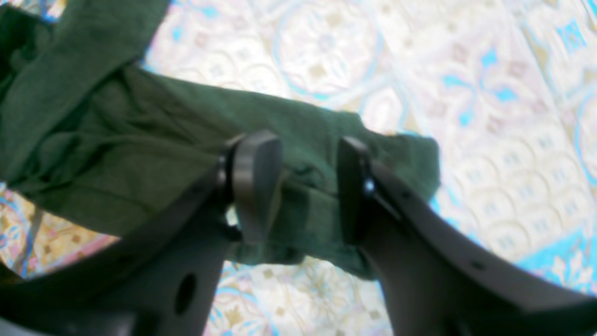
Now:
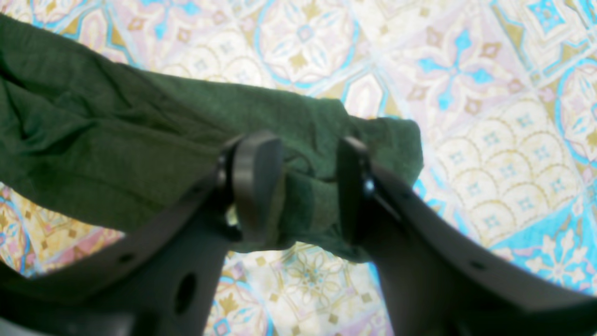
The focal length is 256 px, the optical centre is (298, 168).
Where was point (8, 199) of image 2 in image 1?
[10, 200]
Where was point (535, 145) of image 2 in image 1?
[554, 167]
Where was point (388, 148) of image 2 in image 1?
[409, 166]
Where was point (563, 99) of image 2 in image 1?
[583, 122]
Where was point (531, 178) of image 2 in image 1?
[548, 200]
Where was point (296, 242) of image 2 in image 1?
[305, 257]
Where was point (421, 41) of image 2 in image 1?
[446, 56]
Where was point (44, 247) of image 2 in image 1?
[46, 252]
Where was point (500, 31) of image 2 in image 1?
[527, 52]
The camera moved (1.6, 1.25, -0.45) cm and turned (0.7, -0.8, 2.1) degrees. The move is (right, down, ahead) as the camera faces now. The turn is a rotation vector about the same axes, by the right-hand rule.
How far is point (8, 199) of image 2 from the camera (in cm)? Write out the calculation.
Same point in image 1: (10, 200)
Lens distortion: too large to triangulate
Depth by eye ≈ 23.9 cm
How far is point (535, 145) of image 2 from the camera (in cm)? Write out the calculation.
Same point in image 1: (554, 167)
Lens distortion: small
Corrected for the turn = (554, 167) rotated by (-0.7, 0.8, -2.1) degrees = (561, 161)
Disparity in x = 561 − 535 = 26 px
Pixels from centre = 561 − 298 = 263 px
Depth = (focal length × move right − pixels from centre × move ahead) / disparity = (256 × 1.6 − 263 × (-0.45)) / 26 = (409.6 − (-118.35)) / 26 = 527.95 / 26 = 20.3 cm
